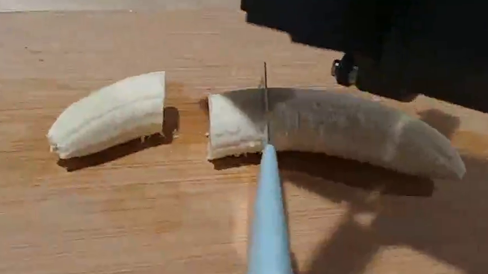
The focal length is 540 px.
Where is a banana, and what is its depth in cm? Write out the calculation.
Location: (313, 120)
Edge pixels: (209, 119), (446, 139)
Size in pixels = √((446 - 209)² + (139 - 119)²) = 238 px
Actual size ≈ 10.3 cm
Depth = focal length · actual size / size in pixels = 540 · 10.3 / 238 = 23.4 cm
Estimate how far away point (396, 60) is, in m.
0.151
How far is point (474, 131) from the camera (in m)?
0.283
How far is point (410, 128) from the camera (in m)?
0.228
